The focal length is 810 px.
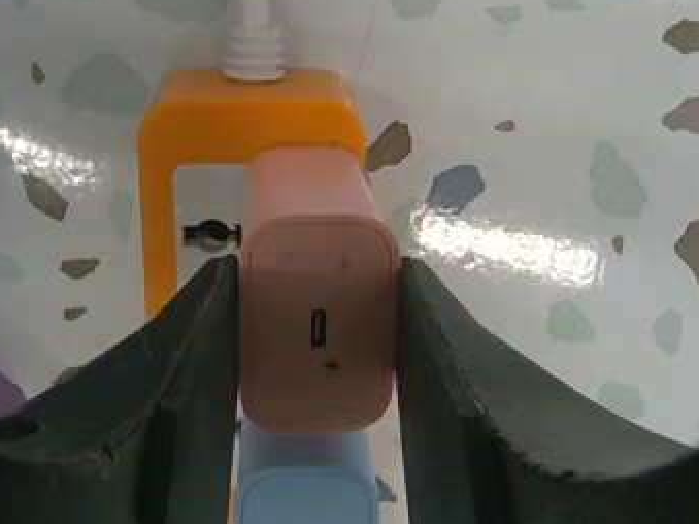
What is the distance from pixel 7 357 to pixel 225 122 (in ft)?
0.35

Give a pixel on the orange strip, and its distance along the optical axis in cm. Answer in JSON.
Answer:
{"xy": [190, 139], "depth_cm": 16.8}

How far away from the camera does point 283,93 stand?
0.17 meters

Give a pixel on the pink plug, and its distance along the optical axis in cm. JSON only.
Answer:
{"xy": [316, 366], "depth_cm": 14.4}

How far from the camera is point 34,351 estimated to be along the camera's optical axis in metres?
0.23

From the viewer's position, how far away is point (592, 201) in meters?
0.21

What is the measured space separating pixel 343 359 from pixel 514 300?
0.297 feet

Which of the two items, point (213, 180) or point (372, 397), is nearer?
point (372, 397)

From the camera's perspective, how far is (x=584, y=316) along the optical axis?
224 mm

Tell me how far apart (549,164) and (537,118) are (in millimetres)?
12

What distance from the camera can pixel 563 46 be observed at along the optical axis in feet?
0.64

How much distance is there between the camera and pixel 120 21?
0.19 meters

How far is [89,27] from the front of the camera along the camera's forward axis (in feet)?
0.62

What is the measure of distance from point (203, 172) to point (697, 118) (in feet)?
0.41

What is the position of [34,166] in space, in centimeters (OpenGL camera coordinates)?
(-8.0, 2.4, -20.3)

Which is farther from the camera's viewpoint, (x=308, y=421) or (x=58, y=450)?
(x=308, y=421)

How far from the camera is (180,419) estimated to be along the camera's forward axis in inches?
3.55

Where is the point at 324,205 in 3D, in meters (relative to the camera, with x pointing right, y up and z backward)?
(-0.004, 0.010, -0.137)
